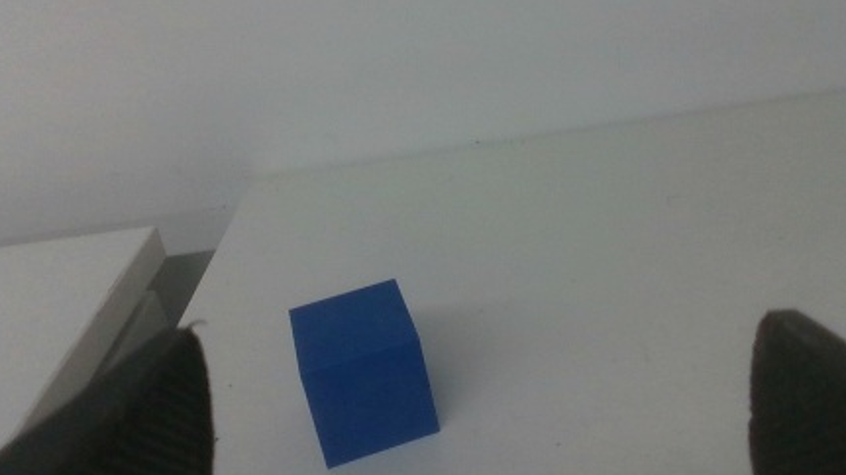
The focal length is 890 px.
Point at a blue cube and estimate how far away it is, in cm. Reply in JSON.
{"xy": [362, 371], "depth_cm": 35.9}
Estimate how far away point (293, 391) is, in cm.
43.0
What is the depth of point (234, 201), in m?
0.676
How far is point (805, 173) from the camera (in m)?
0.530
